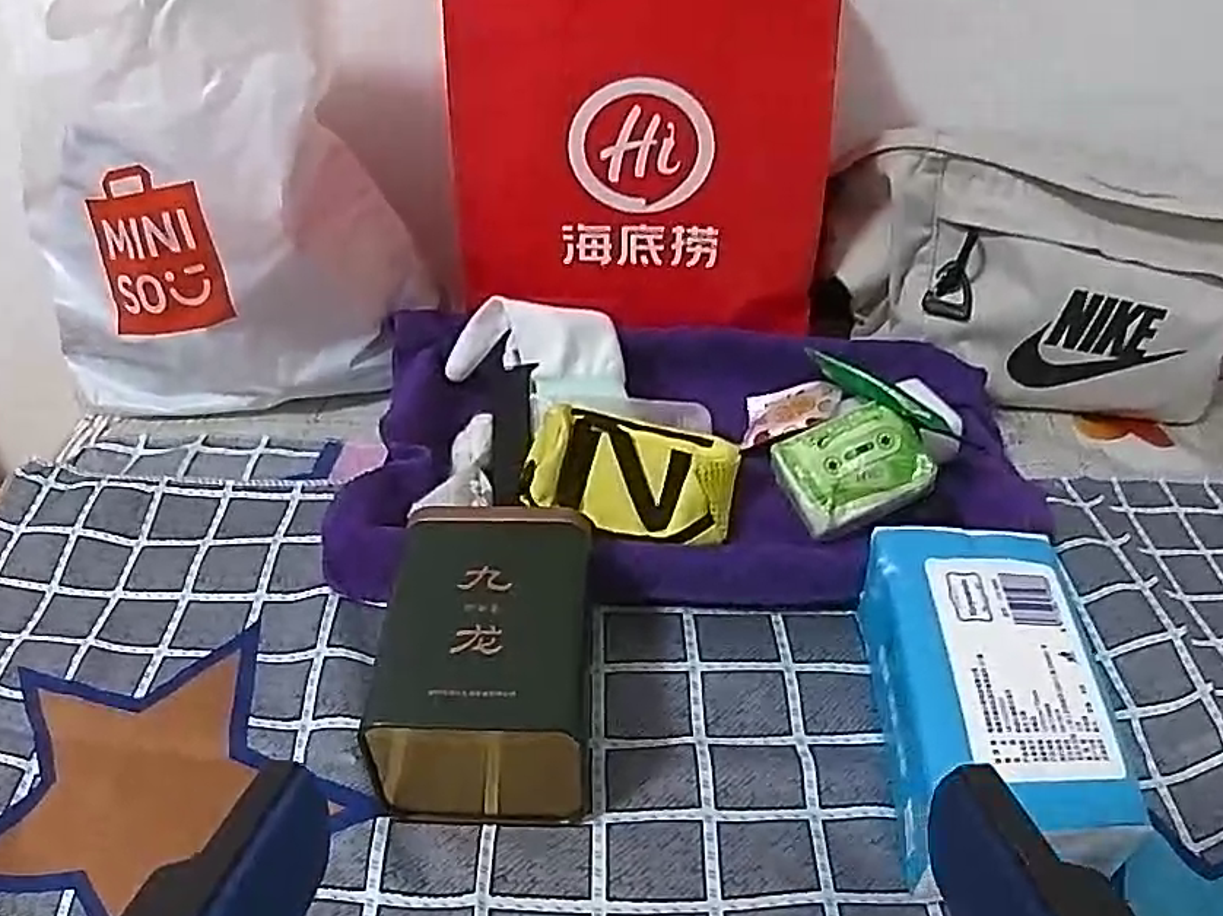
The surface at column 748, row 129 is 168 millimetres above the table.
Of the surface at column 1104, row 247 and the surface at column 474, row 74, the surface at column 1104, row 247 is lower.
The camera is 307 millimetres above the table.
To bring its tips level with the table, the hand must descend 195 millimetres.
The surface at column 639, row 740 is 0 millimetres above the table.
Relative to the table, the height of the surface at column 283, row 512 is 0 millimetres.
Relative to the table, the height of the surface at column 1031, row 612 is 58 millimetres.
